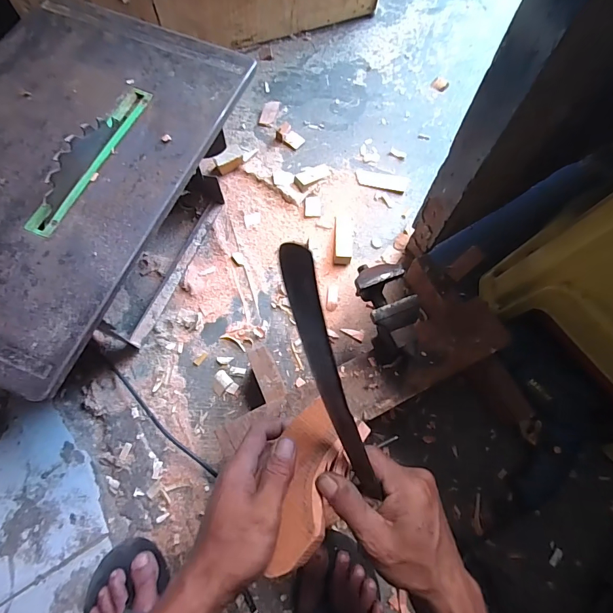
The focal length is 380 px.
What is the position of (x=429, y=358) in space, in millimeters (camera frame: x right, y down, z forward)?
(165, 70, 506)

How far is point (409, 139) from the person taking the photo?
76.2cm

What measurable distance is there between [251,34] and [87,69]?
0.460 meters

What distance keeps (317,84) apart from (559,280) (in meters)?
0.623

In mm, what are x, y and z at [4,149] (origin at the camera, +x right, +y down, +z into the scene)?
(-361, -188, 453)

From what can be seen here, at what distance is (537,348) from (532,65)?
0.368 m

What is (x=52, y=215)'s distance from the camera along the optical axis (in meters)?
0.426

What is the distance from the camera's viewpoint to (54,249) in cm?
41.4

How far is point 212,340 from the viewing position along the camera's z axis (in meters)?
0.632

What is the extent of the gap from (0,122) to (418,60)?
2.558 feet

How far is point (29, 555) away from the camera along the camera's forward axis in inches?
20.24

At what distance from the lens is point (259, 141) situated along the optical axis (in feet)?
2.487

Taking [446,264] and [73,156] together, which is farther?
[446,264]

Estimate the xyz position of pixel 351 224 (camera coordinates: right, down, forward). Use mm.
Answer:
(83, -150, 697)

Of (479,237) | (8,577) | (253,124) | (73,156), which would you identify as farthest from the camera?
(253,124)

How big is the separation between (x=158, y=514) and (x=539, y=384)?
22.68 inches

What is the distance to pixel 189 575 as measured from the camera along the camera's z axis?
27.0 centimetres

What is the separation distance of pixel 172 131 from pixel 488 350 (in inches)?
19.53

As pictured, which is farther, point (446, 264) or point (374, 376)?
point (446, 264)

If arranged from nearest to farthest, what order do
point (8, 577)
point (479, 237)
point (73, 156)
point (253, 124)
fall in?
point (73, 156) < point (8, 577) < point (479, 237) < point (253, 124)

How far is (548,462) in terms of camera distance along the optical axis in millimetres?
540

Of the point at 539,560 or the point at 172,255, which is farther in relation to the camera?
the point at 172,255

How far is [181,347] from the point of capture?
0.627 meters
